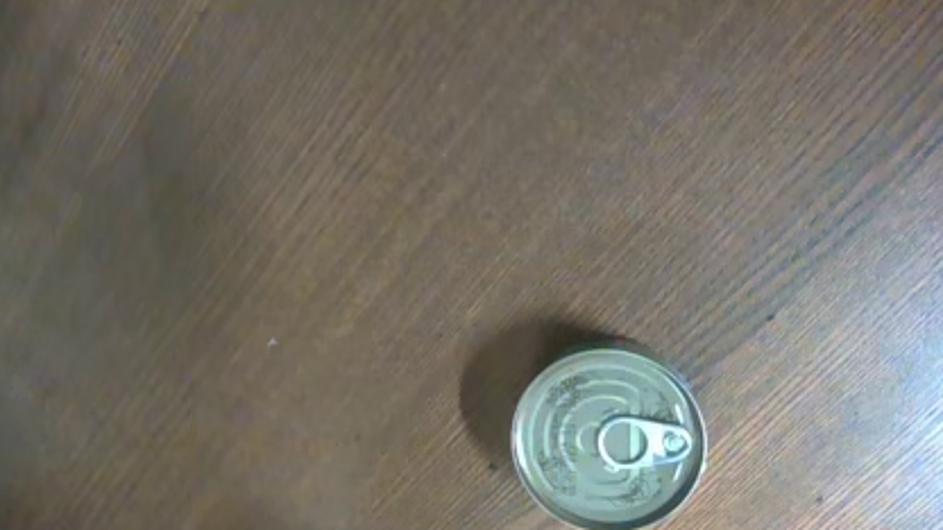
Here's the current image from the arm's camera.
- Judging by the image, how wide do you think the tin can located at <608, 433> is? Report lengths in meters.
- To fit around the tin can located at <608, 433>, the fingers should spread 0.074 m.
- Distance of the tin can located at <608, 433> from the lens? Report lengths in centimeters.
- The tin can located at <608, 433> is at a depth of 29.0 cm.
